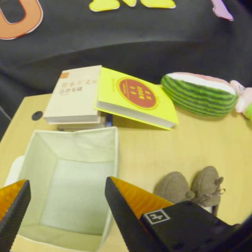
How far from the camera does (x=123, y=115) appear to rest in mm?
415

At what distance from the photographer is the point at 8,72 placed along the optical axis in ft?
1.801

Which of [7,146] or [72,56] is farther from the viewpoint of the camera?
[72,56]

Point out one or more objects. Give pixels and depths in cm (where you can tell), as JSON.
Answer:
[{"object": "watermelon toy", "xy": [200, 94]}, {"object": "box", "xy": [68, 183], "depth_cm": 38.2}, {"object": "counter", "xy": [183, 149], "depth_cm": 44.5}]

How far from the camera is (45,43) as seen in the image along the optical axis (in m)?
0.481

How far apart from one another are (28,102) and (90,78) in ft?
1.344

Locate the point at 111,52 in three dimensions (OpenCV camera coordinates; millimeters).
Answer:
(-35, -344, 568)

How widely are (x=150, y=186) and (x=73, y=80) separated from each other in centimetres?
46.9

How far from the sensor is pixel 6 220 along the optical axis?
51mm

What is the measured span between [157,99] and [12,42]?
26.08 inches

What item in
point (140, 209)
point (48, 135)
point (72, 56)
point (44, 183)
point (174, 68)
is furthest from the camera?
point (174, 68)

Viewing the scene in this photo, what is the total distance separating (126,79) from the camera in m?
0.477

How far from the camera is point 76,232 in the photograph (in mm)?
293

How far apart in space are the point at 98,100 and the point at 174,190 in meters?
0.339

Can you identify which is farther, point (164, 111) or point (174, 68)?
point (174, 68)

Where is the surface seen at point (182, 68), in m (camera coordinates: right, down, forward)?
(0.304, -0.297, 0.649)

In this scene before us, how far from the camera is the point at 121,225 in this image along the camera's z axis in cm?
9.1

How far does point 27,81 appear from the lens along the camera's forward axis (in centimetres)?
61.8
